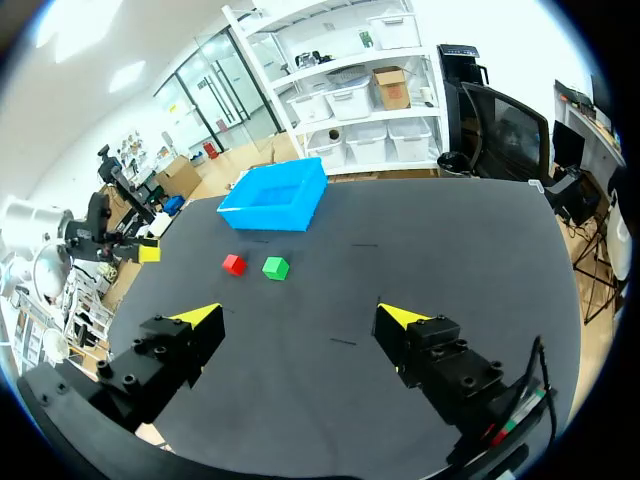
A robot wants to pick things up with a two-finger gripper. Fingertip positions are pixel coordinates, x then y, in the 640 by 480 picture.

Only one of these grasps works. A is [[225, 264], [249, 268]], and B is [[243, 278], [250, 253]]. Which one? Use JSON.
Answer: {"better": "A", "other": "slips"}

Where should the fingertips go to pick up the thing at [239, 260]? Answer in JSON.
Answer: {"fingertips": [[225, 279], [246, 254]]}

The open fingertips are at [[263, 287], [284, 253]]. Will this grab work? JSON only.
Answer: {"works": true}

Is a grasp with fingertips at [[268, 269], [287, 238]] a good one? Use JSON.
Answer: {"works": false, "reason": "finger_hits_object"}

